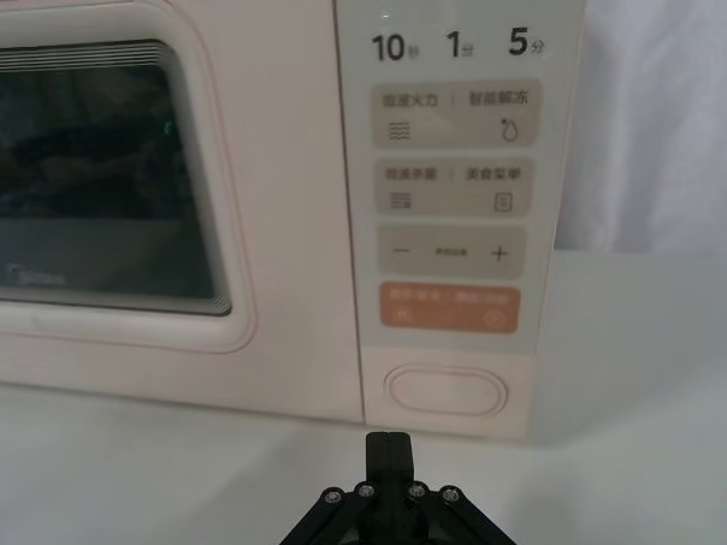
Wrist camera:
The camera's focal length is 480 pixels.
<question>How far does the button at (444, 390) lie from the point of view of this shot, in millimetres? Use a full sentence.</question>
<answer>From the viewpoint of this photo, the button at (444, 390) is 222 mm away.</answer>
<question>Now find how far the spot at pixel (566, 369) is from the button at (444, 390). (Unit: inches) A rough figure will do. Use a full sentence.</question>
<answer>The real-world distance between the button at (444, 390) and the spot at pixel (566, 369) is approximately 5 in.</answer>
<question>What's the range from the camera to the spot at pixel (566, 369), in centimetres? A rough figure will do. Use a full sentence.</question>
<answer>The spot at pixel (566, 369) appears at a camera distance of 29 cm.</answer>
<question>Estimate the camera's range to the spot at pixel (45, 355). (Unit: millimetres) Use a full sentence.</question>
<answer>In camera coordinates, the spot at pixel (45, 355) has a depth of 271 mm.</answer>
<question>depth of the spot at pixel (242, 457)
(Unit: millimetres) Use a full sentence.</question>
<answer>Looking through the camera, the spot at pixel (242, 457) is about 246 mm away.</answer>
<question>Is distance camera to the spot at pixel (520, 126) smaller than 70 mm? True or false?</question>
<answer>false</answer>
